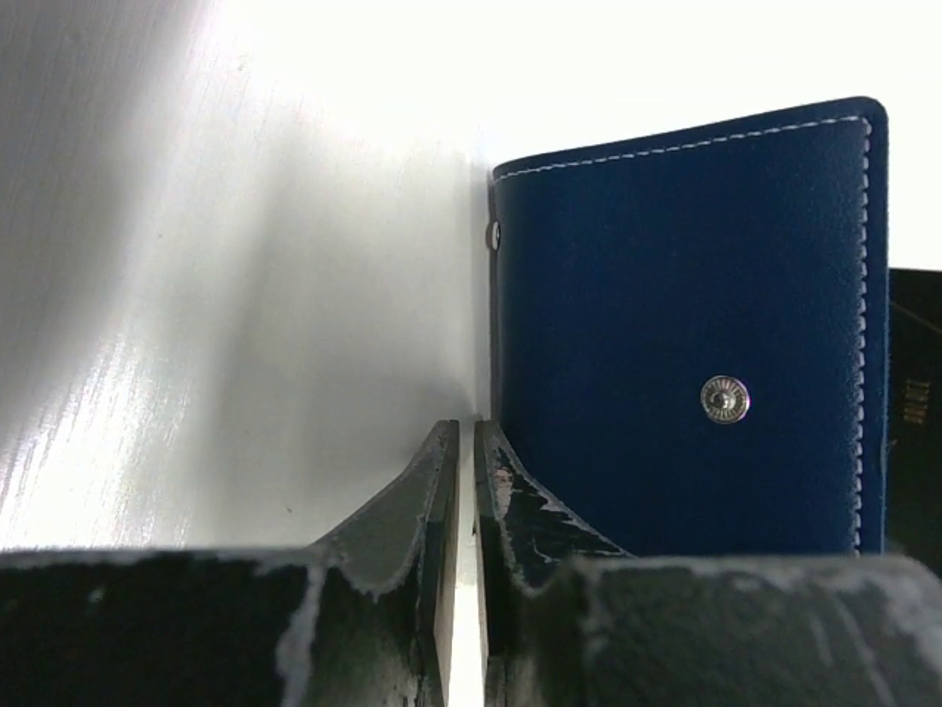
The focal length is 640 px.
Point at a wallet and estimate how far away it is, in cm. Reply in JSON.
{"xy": [686, 242], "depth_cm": 11.9}
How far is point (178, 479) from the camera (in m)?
0.129
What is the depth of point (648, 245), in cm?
12.3
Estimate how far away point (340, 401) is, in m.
0.143
